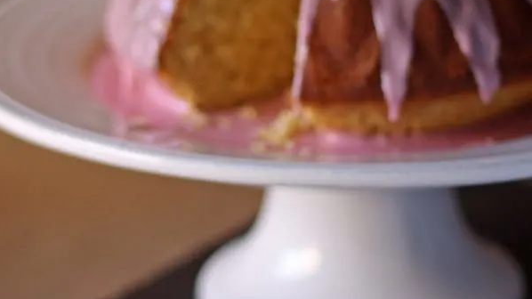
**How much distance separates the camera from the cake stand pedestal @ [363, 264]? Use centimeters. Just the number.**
95.0

